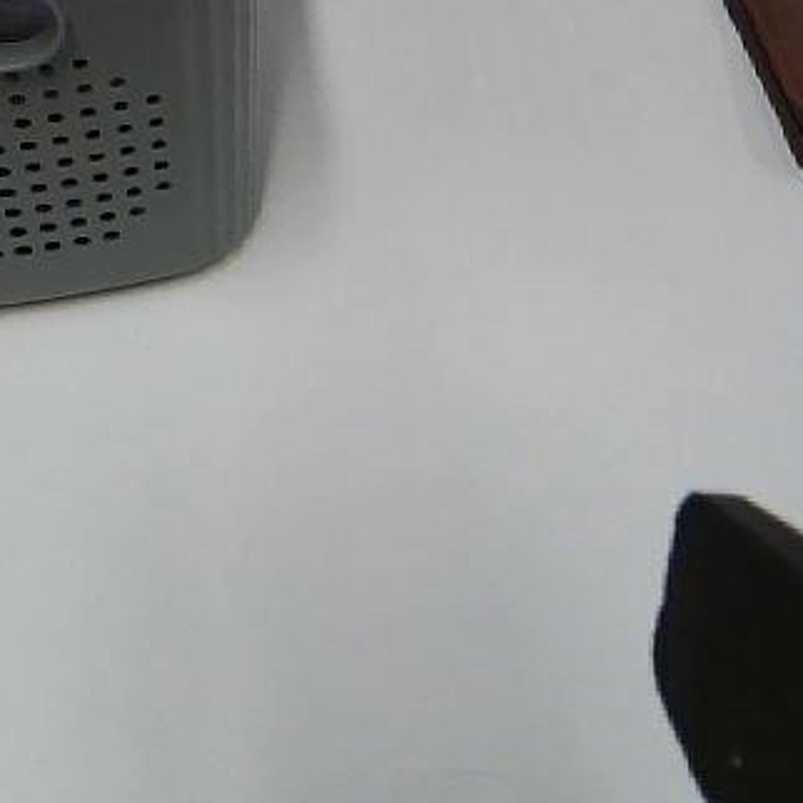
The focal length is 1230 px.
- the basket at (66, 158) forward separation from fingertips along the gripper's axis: 27.1 cm.
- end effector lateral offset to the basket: Left 4.6 cm.
